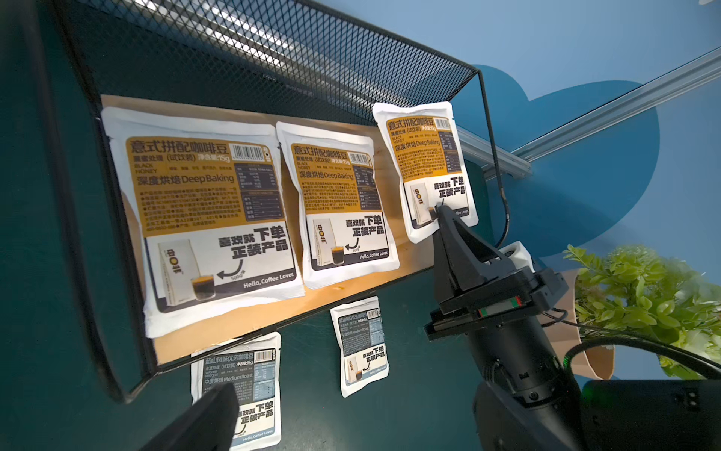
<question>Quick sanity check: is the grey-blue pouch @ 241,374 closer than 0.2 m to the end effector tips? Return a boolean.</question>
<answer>false</answer>
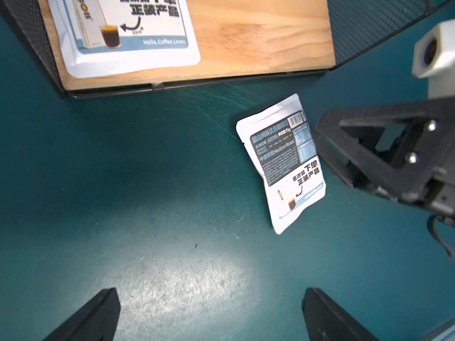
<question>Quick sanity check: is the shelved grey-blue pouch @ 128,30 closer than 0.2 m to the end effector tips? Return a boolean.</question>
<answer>true</answer>
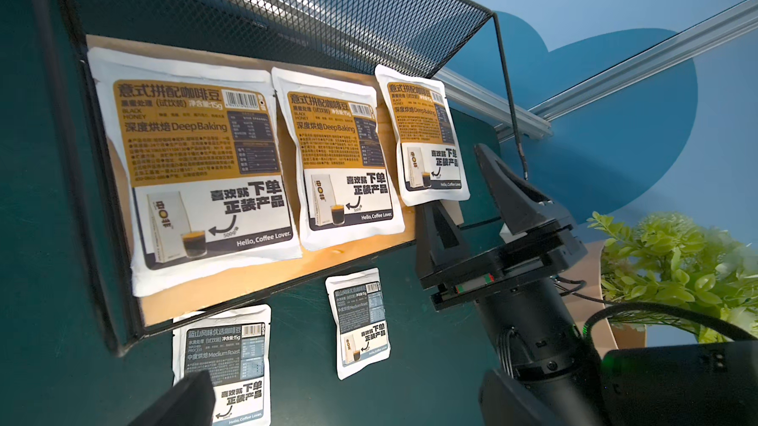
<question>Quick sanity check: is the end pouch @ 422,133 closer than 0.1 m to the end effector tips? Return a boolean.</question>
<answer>false</answer>
